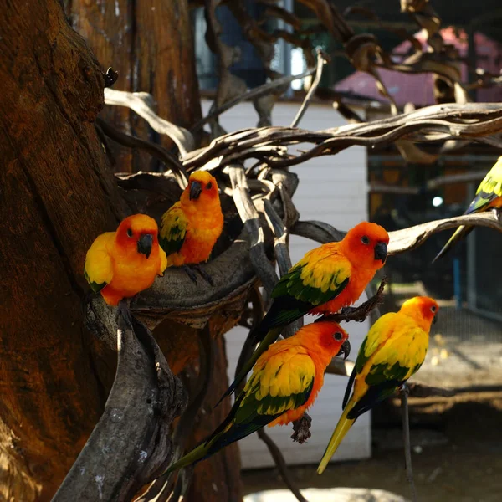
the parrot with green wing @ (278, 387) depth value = 1.2 metres
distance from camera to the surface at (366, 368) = 1.3 metres
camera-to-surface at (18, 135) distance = 1.3 metres
